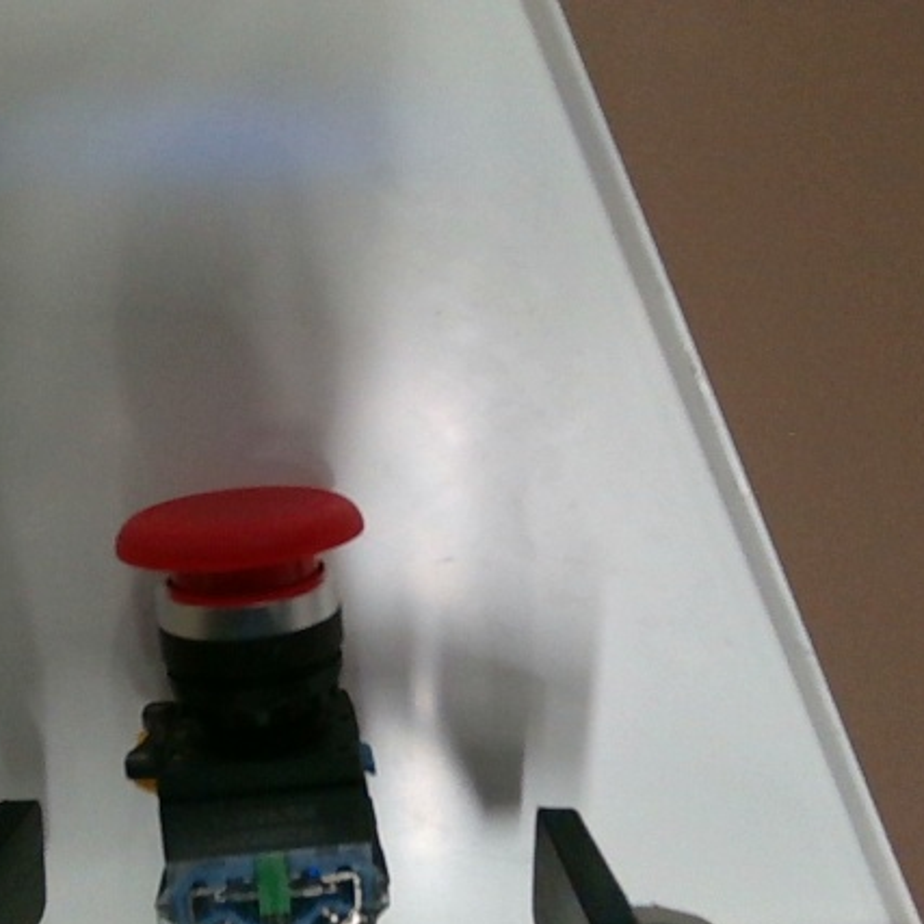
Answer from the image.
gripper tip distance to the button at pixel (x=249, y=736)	4.4 centimetres
